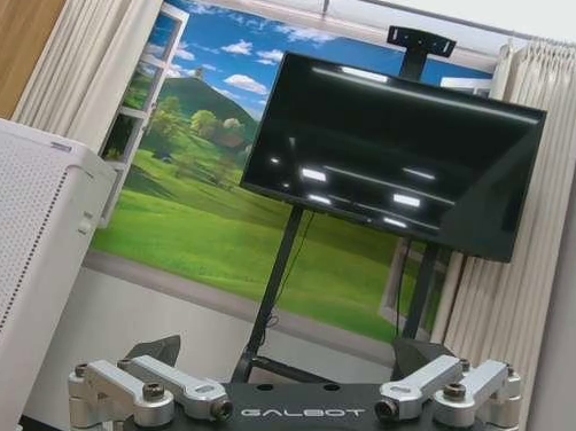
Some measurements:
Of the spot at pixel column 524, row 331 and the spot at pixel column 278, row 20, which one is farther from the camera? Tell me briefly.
The spot at pixel column 278, row 20 is deeper.
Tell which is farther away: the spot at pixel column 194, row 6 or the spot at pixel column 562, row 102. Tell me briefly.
I think the spot at pixel column 194, row 6.
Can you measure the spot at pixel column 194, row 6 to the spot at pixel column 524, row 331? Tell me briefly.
Close to 1.92 m.
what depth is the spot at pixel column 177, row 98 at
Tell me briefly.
The spot at pixel column 177, row 98 sits about 1.98 m away.
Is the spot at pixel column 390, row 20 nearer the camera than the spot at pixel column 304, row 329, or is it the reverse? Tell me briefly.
That would be the spot at pixel column 304, row 329.
